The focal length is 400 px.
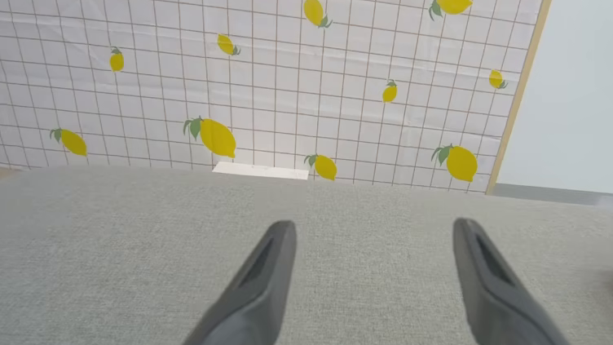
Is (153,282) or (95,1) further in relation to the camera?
(95,1)

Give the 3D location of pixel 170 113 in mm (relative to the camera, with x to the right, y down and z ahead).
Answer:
(-307, -133, 960)

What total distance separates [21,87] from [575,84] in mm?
1348

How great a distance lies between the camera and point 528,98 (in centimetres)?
102.7

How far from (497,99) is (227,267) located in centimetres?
78.8

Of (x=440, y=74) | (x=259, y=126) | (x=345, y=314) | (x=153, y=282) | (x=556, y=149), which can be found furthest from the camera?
(x=556, y=149)

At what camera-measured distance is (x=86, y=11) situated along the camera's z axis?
87.7cm

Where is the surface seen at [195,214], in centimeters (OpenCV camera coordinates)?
(-10.0, 3.8, 37.3)

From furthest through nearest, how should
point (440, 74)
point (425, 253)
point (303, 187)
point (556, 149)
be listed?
point (556, 149)
point (440, 74)
point (303, 187)
point (425, 253)

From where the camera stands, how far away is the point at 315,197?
1.370 ft

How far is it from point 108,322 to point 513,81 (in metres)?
0.886

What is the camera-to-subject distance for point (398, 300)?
274 millimetres

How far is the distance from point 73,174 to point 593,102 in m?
1.191

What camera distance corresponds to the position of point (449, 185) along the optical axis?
954mm

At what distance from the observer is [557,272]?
0.311 metres

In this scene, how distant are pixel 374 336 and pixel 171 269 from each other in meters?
0.155

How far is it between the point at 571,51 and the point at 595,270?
0.876 m

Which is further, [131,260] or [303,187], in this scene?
[303,187]

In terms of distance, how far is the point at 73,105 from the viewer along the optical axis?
0.968 m

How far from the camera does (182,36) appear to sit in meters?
0.883

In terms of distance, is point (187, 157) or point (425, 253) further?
point (187, 157)

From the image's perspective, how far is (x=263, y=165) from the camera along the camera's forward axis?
3.266ft

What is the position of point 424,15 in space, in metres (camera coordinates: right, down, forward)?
(0.242, -0.324, 0.822)
